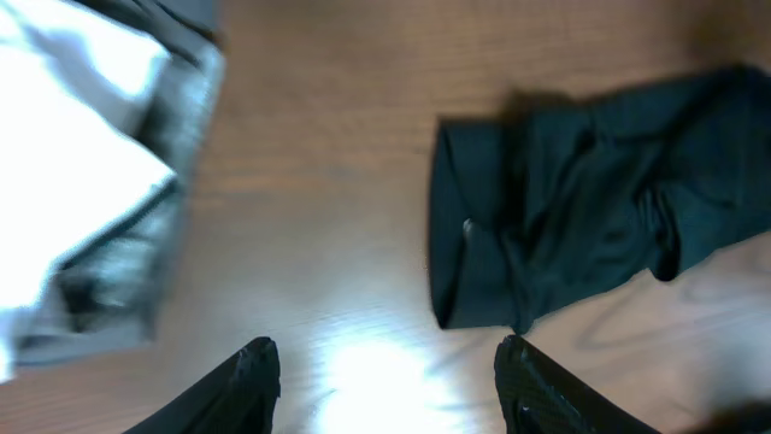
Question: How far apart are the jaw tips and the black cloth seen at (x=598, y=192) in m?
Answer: 0.326 m

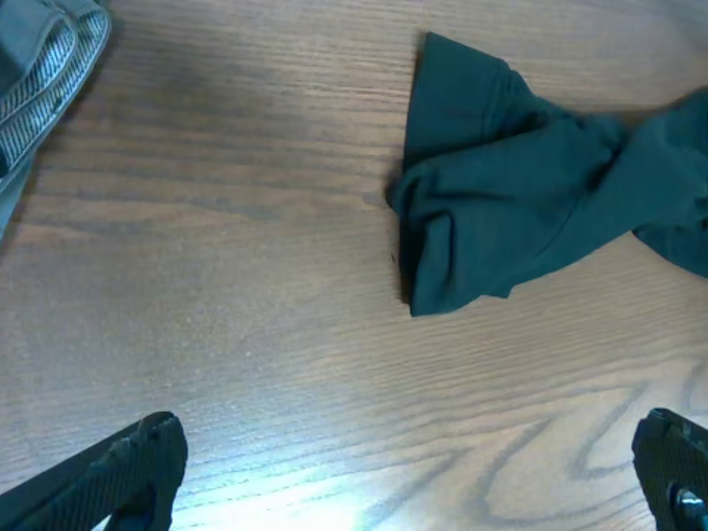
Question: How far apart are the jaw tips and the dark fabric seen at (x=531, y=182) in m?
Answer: 0.332 m

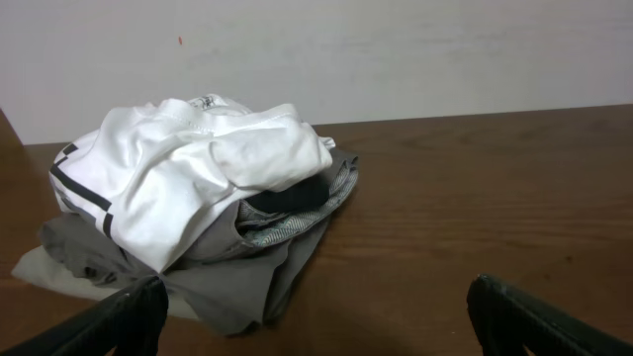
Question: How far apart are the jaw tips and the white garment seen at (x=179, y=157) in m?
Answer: 0.186 m

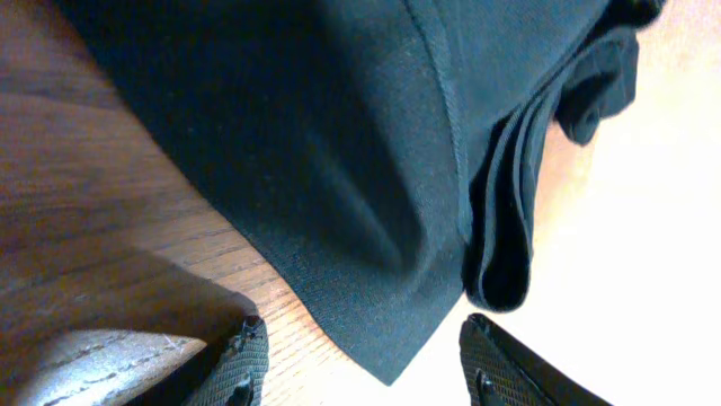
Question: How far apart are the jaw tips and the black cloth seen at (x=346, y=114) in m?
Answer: 0.056 m

